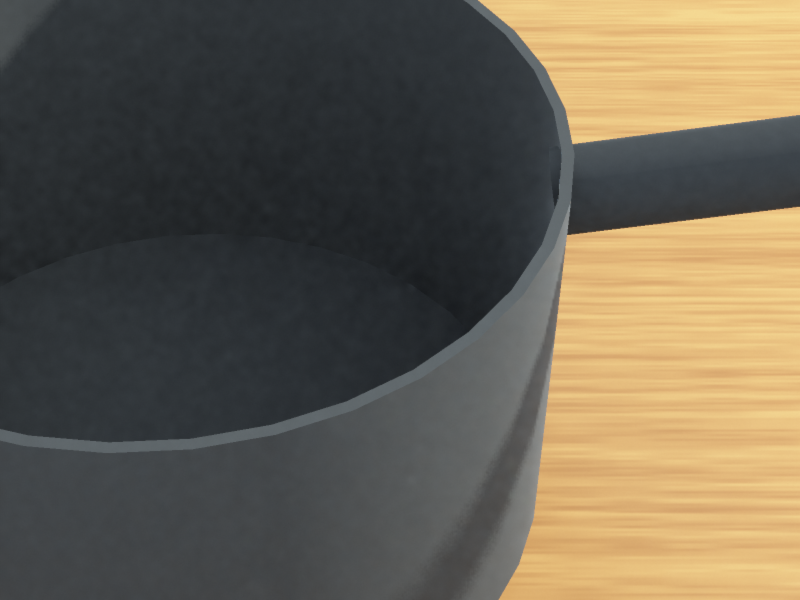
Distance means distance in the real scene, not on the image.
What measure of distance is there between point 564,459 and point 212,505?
16.4 cm

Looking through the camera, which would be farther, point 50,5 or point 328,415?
point 50,5

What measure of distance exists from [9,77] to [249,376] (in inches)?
4.31

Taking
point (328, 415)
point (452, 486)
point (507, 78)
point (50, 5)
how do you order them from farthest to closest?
point (50, 5) → point (507, 78) → point (452, 486) → point (328, 415)

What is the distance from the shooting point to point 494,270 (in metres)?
0.57

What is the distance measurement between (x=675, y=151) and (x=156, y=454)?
0.15 metres

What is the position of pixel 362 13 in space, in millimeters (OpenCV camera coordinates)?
(-10, -80, 559)

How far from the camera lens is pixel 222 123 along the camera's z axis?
599mm

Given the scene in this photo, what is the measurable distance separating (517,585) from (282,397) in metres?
0.09

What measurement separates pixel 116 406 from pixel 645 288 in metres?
0.17

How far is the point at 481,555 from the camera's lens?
0.50 meters

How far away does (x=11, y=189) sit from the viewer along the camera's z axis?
0.59 meters

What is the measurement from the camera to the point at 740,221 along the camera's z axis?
2.100 ft

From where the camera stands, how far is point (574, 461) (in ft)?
1.85

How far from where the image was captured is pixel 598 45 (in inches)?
27.90

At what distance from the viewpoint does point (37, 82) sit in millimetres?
575

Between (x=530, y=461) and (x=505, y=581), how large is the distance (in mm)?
39

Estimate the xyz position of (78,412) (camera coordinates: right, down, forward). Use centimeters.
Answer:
(-9.2, 3.2, 57.2)

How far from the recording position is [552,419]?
1.891 ft

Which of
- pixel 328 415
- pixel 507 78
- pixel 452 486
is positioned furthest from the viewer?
pixel 507 78

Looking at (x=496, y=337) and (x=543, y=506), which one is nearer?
(x=496, y=337)

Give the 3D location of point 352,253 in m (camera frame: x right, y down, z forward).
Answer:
(-0.015, -0.014, 0.619)

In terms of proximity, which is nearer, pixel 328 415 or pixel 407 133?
pixel 328 415
